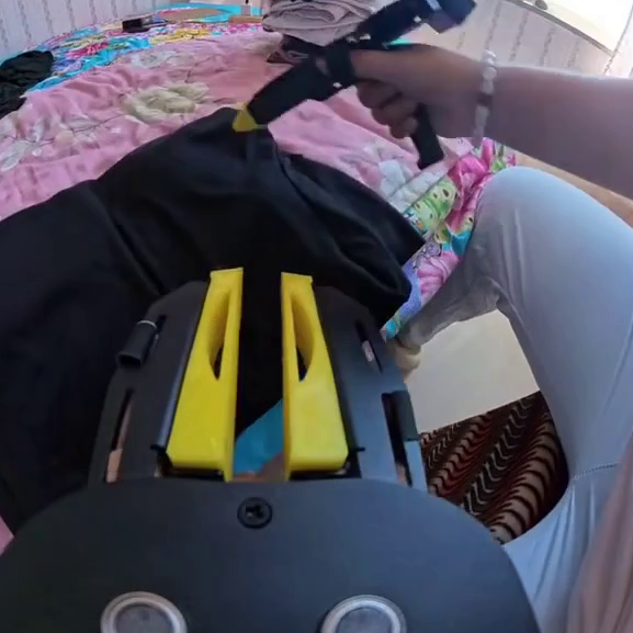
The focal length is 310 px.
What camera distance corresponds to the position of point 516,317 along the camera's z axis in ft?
1.167

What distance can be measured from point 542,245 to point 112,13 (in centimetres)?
225.0

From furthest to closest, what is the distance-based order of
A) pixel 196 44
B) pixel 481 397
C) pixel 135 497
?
pixel 481 397, pixel 196 44, pixel 135 497

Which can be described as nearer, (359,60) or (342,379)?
(342,379)

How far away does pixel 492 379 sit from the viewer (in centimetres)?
94.7

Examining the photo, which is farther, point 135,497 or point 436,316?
point 436,316

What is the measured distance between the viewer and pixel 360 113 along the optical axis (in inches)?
16.48

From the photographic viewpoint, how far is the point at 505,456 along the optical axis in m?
0.317

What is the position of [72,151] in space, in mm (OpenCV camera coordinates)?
(-352, -233, 314)

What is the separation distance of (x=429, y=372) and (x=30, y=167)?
3.499ft

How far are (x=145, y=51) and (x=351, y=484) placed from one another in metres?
1.003

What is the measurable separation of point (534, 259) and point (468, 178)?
7.31 inches

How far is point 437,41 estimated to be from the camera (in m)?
1.135

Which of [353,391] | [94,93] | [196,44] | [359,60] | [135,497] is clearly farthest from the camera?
[196,44]

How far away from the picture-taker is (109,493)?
1.83 inches

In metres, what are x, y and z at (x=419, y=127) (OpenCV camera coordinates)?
(0.087, -0.145, 0.211)

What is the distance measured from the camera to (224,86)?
0.442m

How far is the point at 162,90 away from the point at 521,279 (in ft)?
2.163

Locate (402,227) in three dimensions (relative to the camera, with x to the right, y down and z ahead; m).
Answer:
(0.095, -0.094, 0.322)

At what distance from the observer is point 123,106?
0.388 meters

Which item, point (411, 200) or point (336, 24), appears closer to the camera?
point (411, 200)

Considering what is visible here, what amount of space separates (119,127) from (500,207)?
593 millimetres

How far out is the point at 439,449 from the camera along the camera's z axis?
0.504 meters
